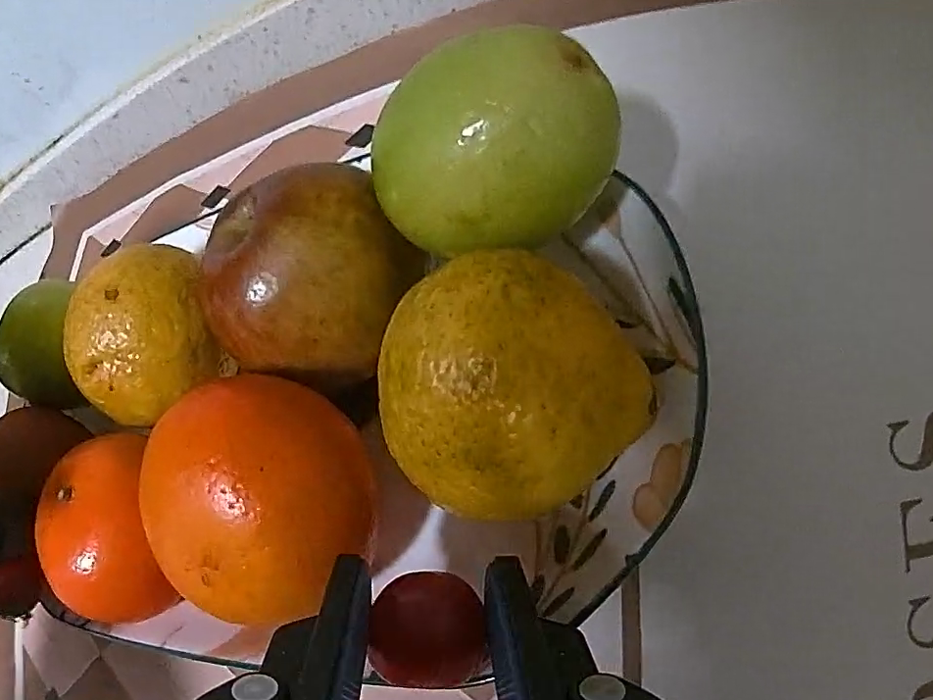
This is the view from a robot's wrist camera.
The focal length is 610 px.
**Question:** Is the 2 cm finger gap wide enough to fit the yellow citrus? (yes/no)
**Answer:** No

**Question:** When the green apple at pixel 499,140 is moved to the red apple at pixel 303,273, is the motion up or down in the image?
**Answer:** Down

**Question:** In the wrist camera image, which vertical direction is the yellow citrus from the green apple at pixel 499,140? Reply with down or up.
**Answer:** Down

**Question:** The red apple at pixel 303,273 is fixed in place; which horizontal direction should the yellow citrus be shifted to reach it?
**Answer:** Left

